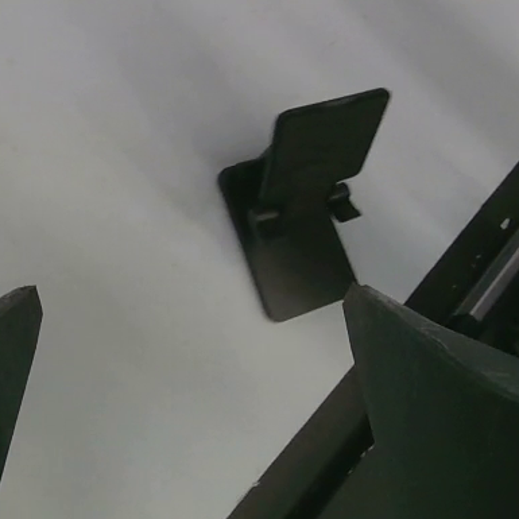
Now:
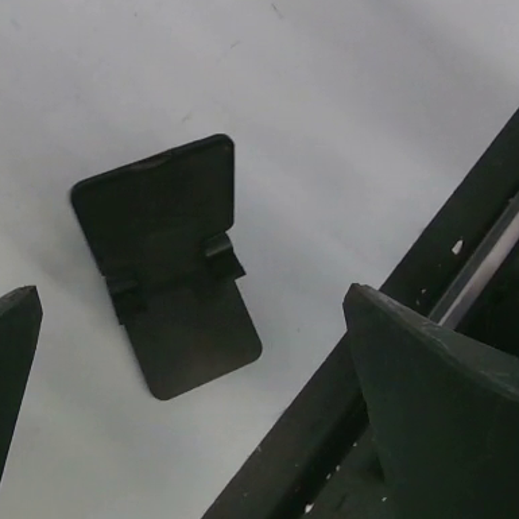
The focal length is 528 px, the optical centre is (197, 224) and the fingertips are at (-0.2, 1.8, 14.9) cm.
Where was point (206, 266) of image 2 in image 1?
[328, 208]
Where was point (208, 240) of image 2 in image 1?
[337, 184]
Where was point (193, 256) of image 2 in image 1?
[324, 196]
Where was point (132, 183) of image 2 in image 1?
[316, 118]
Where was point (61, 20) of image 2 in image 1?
[195, 8]
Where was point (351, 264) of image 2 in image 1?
[426, 225]
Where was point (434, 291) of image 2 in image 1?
[486, 257]
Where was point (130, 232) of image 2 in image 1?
[295, 162]
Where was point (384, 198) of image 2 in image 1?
[452, 177]
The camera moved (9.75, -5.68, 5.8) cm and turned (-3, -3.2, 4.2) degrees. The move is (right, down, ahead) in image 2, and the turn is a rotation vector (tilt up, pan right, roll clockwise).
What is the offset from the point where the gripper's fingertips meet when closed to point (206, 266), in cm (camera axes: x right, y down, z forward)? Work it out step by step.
Match in image 1: (328, 208)
Lens distortion: small
Without the rotation = (328, 208) rotated by (3, 3.2, -4.2) degrees = (358, 169)
Disparity in x = 358 - 206 = 152 px
Pixels from centre = 358 - 197 = 161 px
Depth = (focal length * move right - pixels from centre * move ahead) / disparity = (528 * 9.75 - 161 * 5.8) / 152 = (5148 - 933.8) / 152 = 4214.2 / 152 = 27.7 cm
Right of the camera = (x - centre x) * depth / focal length = (206 - 197) * 27.7 / 528 = 0.5 cm
Down from the camera = (y - centre y) * depth / focal length = (266 - 224) * 27.7 / 528 = 2.2 cm
From the fingertips = (right, down, depth) - fingertips = (0.5, 2.2, 27.7) - (-0.2, 1.8, 14.9) = (0.7, 0.4, 12.8) cm
Is that point where the fingertips would close? no
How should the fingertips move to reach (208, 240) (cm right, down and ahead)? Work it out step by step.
Match in image 1: (337, 184)
Lens distortion: small
Without the rotation = (337, 184) rotated by (3, 3.2, -4.2) degrees = (366, 144)
Disparity in x = 366 - 208 = 158 px
Pixels from centre = 366 - 197 = 169 px
Depth = (focal length * move right - pixels from centre * move ahead) / disparity = (528 * 9.75 - 169 * 5.8) / 158 = (5148 - 980.2) / 158 = 4167.8 / 158 = 26.4 cm
Right of the camera = (x - centre x) * depth / focal length = (208 - 197) * 26.4 / 528 = 0.5 cm
Down from the camera = (y - centre y) * depth / focal length = (240 - 224) * 26.4 / 528 = 0.8 cm
From the fingertips = (right, down, depth) - fingertips = (0.5, 0.8, 26.4) - (-0.2, 1.8, 14.9) = (0.7, -1.0, 11.5) cm
Is that point where the fingertips would close? no
